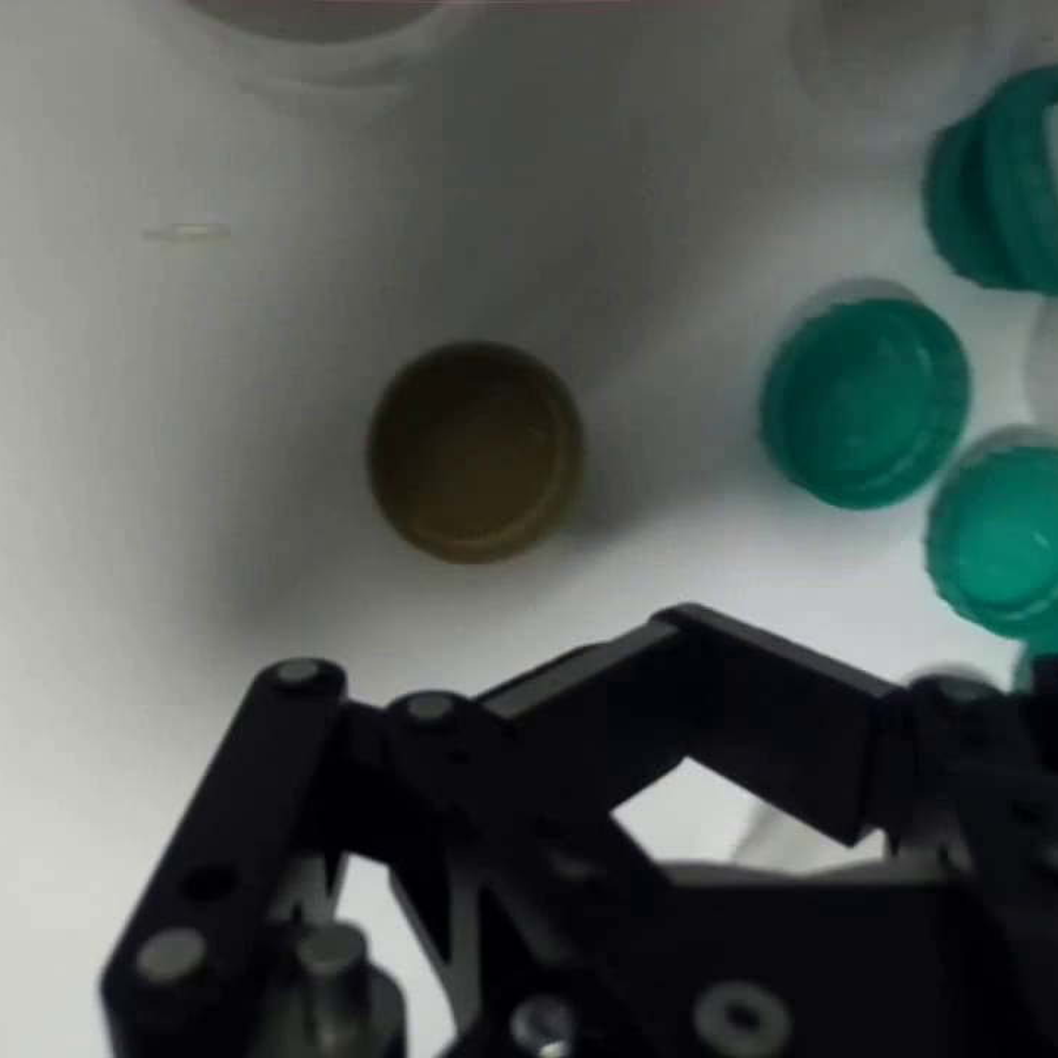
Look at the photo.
Question: distance camera the cap
Answer: 187 millimetres or so.

Question: Jaw opening for the cap?
Answer: Maybe 41 millimetres.

